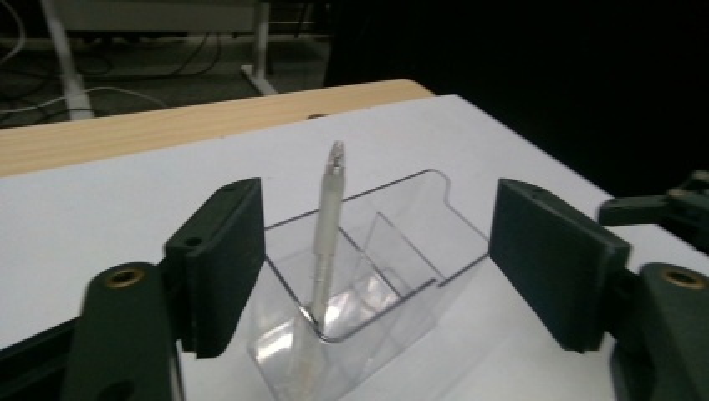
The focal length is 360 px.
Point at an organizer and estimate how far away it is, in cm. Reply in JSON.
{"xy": [412, 249], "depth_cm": 24.1}
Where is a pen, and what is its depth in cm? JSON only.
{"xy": [333, 177], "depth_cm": 16.8}
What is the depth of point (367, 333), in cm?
14.9
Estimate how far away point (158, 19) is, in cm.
123.4
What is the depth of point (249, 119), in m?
0.436
